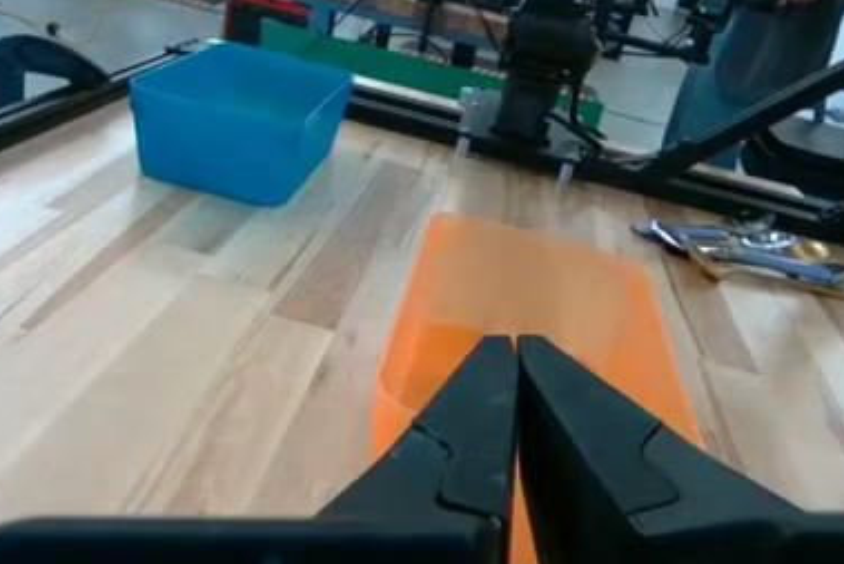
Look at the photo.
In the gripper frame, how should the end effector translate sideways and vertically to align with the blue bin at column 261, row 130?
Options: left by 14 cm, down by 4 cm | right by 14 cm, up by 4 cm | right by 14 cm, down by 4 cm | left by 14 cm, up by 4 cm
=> left by 14 cm, down by 4 cm
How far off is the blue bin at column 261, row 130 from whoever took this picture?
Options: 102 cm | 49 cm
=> 49 cm
